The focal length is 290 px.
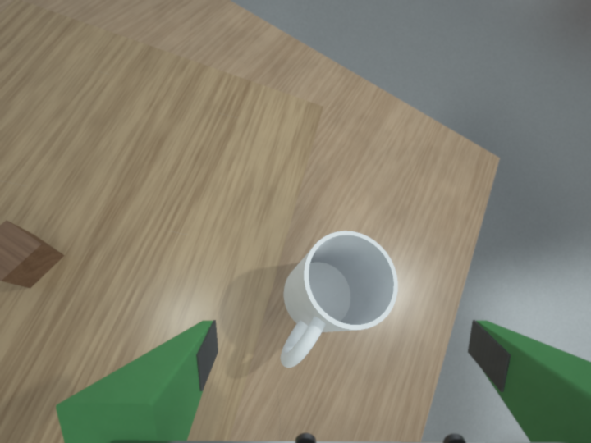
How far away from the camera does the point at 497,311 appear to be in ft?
4.01

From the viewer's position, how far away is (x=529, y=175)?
1.55 m

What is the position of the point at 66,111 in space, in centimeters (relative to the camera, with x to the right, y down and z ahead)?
(-23.5, -11.3, 30.1)

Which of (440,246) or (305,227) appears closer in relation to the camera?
(305,227)

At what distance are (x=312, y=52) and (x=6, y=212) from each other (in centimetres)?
39.0

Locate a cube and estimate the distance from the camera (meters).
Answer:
(24, 256), 0.216 meters

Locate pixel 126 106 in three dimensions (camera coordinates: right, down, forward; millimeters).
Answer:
(-183, -125, 317)

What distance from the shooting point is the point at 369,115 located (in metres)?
0.39

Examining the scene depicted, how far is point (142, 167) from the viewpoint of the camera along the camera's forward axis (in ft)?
0.97

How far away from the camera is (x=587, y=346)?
1.24 metres

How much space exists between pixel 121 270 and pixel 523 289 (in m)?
1.57

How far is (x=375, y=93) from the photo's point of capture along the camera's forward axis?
1.319 feet

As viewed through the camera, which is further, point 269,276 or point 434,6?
point 434,6

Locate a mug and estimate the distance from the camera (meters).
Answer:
(339, 290), 0.286 meters

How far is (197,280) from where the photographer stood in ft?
0.87

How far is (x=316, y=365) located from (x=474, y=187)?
294mm

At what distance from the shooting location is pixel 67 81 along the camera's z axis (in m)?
0.31

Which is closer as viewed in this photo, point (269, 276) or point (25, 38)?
point (269, 276)

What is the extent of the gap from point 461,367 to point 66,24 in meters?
1.41
